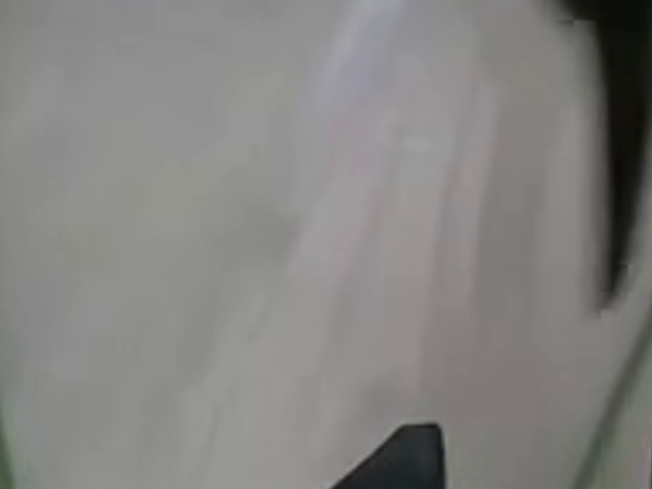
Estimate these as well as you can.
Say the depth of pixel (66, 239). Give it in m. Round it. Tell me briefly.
Seen from the camera, pixel (66, 239) lies at a depth of 0.32 m.
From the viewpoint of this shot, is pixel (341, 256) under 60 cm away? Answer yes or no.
yes
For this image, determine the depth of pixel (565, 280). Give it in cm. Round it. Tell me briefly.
The distance from the camera to pixel (565, 280) is 32 cm.
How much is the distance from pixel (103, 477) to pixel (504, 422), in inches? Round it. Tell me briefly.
A straight line from pixel (103, 477) to pixel (504, 422) would be 4 in long.
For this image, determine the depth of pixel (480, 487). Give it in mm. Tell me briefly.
In camera coordinates, pixel (480, 487) has a depth of 257 mm.
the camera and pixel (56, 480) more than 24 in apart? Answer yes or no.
no
